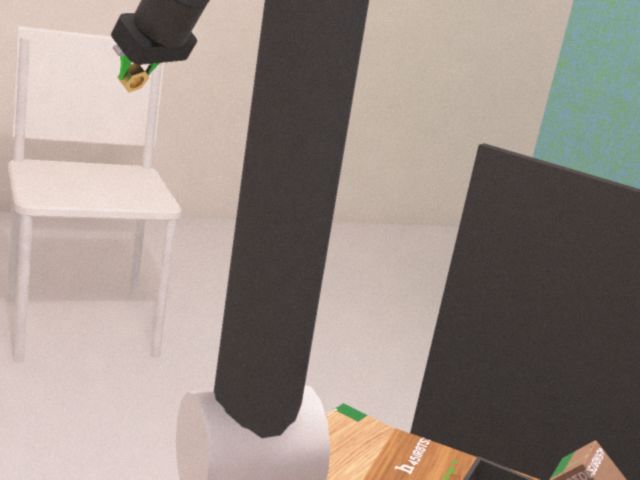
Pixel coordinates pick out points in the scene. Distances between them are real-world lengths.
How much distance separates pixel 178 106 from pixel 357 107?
2.625 feet

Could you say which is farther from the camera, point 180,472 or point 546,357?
point 546,357

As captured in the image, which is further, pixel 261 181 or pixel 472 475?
pixel 472 475

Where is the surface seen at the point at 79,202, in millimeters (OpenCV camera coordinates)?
(-643, -100, 2290)

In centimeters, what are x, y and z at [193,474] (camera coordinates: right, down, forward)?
(-9.4, 17.4, 63.4)

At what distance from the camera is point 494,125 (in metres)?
4.084

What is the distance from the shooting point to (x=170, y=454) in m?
2.082

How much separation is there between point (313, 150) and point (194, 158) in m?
3.096

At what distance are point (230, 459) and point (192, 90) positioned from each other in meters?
3.010

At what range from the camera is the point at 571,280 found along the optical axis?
114.2cm

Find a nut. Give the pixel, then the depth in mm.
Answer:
(134,78), 1048 mm

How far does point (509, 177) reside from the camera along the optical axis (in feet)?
3.813

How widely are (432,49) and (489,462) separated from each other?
3.170 meters

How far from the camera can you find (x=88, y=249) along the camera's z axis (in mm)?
3178

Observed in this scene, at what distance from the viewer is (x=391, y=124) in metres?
3.879

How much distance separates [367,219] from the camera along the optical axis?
13.199 ft

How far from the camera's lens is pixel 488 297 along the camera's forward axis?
1214 millimetres

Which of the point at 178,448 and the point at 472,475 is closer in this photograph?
the point at 178,448
